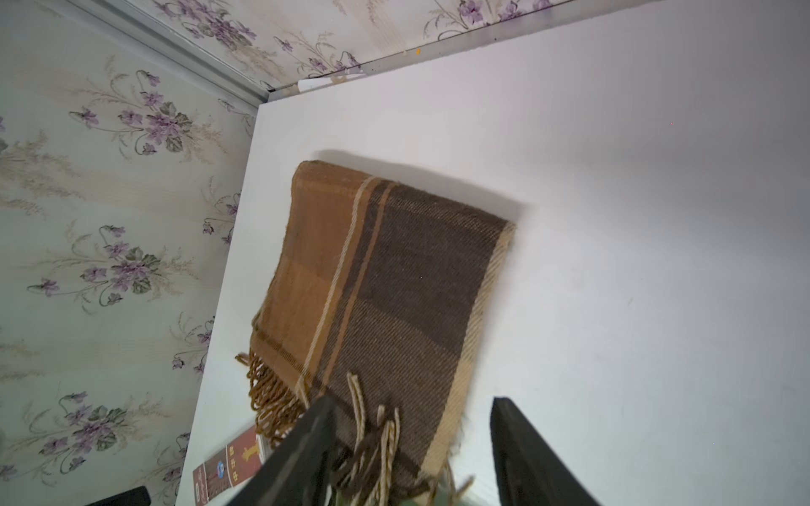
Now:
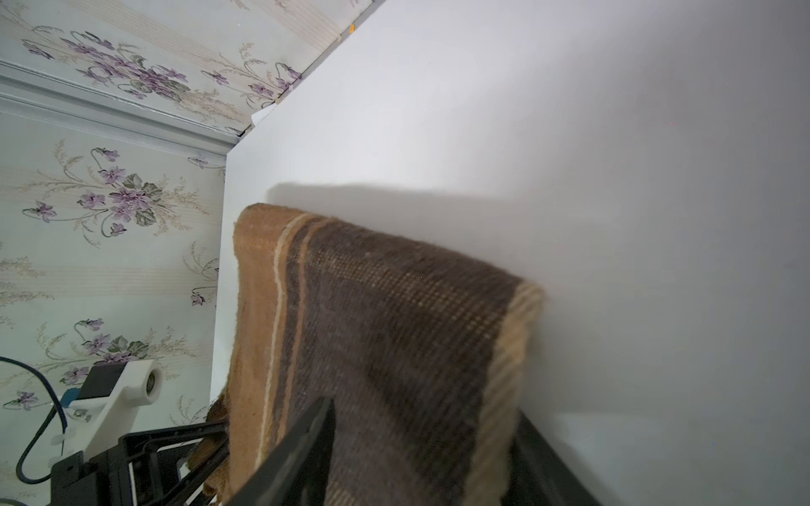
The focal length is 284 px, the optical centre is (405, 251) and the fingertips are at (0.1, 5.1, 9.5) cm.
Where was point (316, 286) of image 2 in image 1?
[394, 217]
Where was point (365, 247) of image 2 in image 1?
[432, 200]
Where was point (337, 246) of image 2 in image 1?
[412, 197]
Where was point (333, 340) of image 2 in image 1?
[405, 244]
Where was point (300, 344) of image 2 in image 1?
[373, 250]
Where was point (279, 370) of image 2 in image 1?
[350, 267]
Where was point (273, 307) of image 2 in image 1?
[345, 230]
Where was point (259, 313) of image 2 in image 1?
[326, 235]
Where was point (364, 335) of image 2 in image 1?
[430, 240]
